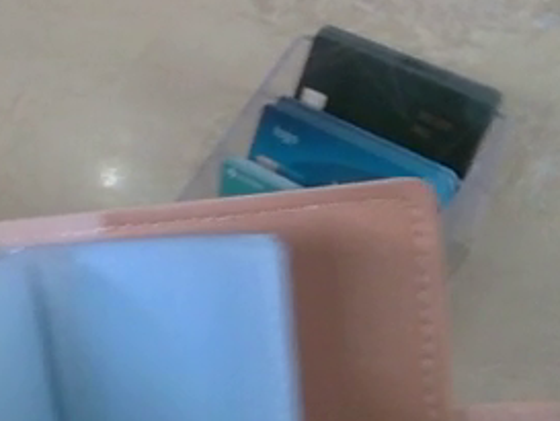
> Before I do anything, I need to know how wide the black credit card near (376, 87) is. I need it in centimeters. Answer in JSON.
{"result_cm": 3.4}
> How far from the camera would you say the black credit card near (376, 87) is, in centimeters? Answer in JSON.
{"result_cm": 34.0}
